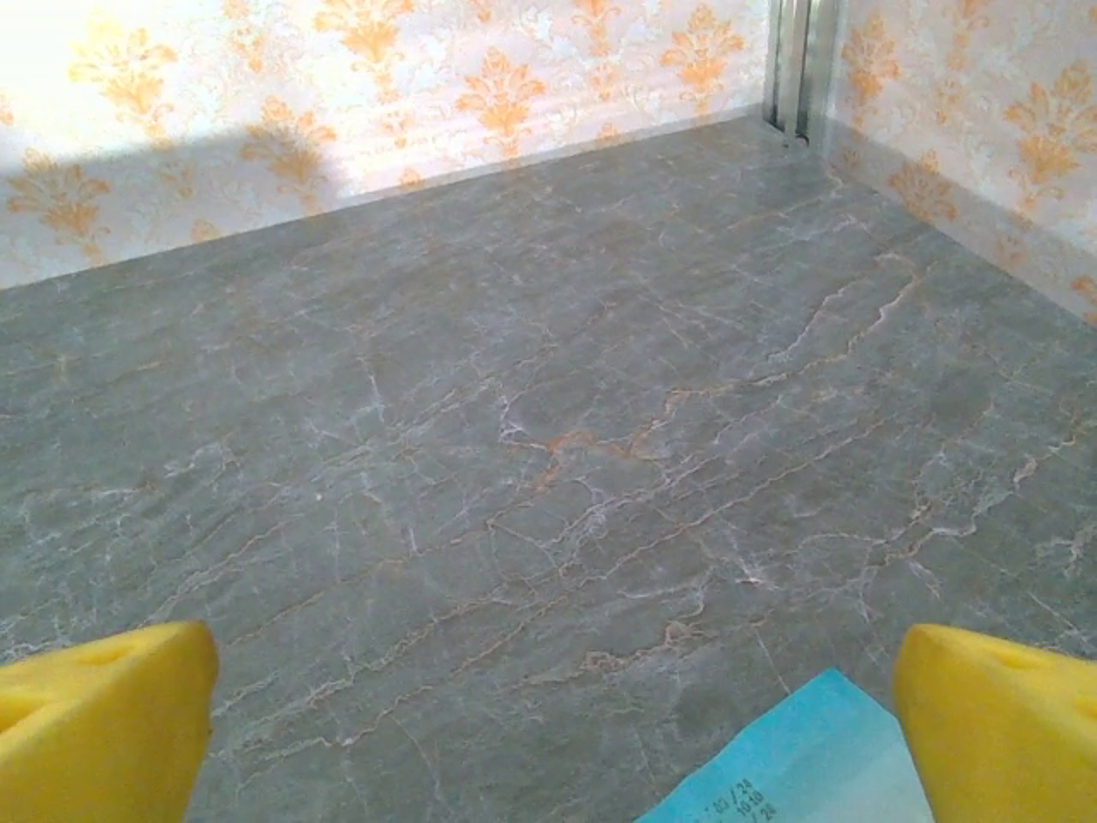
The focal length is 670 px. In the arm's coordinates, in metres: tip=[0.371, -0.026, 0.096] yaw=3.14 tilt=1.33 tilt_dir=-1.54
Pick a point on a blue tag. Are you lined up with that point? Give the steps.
Blue tag: pixel (797, 763)
Spot straight below the gripper: below the picture
Error right in the picture ≈ 0.042 m
Error up in the picture ≈ 0.014 m
Picture right, in the arm's axes = (cos(yaw), sin(yaw)) = (cos(3.14), sin(3.14)) = (-1.000, 0.002)
Picture up, in the arm's axes = (-sin(yaw), cos(yaw)) = (-0.002, -1.000)
Move = error right × picture right + error up × picture up = 0.042 × (-1.000, 0.002) + 0.014 × (-0.002, -1.000) = (-0.042, -0.014) m
Goal = tip + move = (0.371, -0.026) + (-0.042, -0.014) = (0.329, -0.040) m
Distance to move = √((-0.042)² + (-0.014)²) = 0.044 m
Lined up (within 0.02 m)? 0.044 ≥ 0.02, so no
